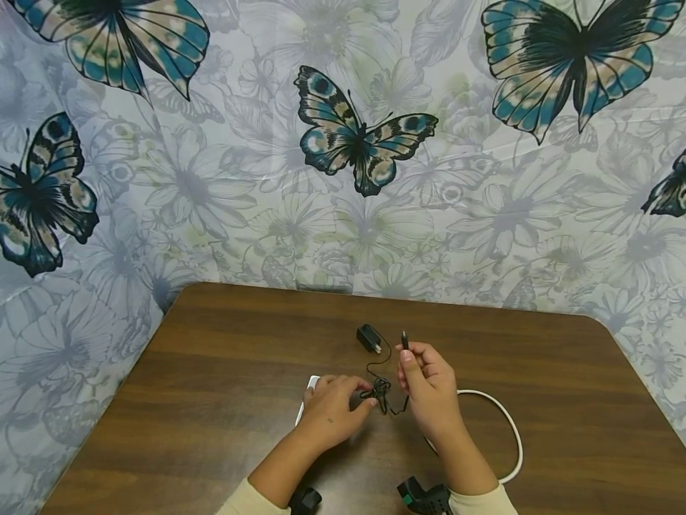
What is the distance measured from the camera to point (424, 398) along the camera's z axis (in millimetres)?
402

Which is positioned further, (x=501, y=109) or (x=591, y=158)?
(x=591, y=158)

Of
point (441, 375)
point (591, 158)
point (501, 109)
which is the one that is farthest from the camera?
point (591, 158)

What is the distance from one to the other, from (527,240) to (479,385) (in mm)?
326

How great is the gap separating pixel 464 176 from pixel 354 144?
196 mm

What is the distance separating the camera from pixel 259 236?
26.36 inches

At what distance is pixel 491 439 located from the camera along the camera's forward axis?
1.808 feet

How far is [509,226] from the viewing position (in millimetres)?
626

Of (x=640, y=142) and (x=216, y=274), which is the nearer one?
(x=640, y=142)

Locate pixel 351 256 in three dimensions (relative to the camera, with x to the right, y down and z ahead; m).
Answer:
(0.018, -0.001, 0.742)

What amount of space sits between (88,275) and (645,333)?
100.6 cm

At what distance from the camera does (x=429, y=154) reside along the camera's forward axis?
1.800ft

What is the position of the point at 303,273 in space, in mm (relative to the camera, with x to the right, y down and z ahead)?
(-95, 42, 796)

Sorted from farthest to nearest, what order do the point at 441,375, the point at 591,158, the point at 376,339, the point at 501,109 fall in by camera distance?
the point at 376,339 → the point at 591,158 → the point at 501,109 → the point at 441,375

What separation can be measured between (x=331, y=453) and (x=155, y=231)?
1.881 ft

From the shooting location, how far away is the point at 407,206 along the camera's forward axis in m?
0.620

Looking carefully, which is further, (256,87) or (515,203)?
(515,203)

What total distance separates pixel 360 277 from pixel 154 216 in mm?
448

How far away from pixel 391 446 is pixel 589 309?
65.5cm

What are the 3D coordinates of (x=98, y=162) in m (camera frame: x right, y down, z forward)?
(-0.395, -0.170, 0.540)

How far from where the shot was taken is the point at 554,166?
1.778 feet

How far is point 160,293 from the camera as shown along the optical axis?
2.500 ft

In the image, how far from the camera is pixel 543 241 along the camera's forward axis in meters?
0.657
